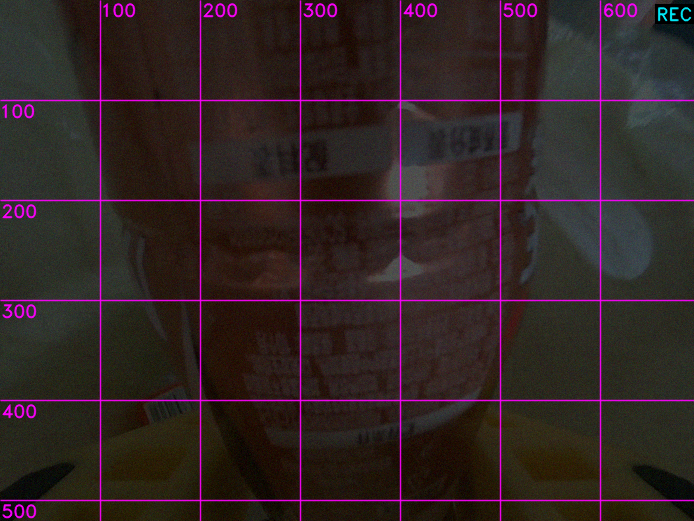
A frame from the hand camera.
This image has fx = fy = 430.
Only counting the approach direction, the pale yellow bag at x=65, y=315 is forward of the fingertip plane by 9.8 centimeters.
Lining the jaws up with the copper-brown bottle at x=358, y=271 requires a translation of 0.0 centimeters to the right and 4.9 centimeters up.
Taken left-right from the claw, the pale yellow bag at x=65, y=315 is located 13.3 centimeters to the left.
